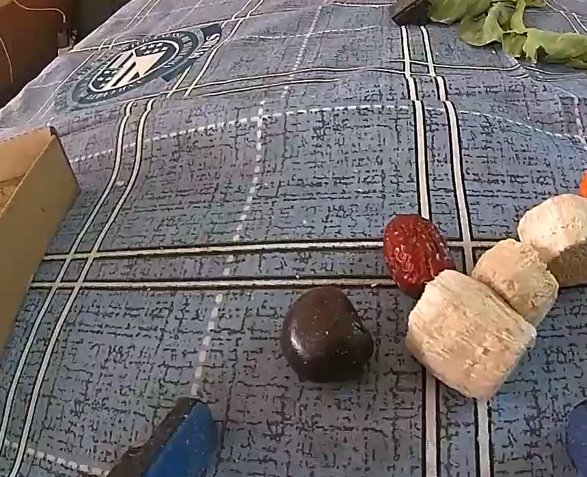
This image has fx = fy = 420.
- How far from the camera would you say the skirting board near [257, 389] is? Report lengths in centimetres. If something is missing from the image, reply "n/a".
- n/a
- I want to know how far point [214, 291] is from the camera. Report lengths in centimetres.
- Approximately 14.8 cm
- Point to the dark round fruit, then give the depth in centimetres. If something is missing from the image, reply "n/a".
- [328, 335], 11.0 cm
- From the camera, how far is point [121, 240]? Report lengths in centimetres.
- Approximately 17.7 cm
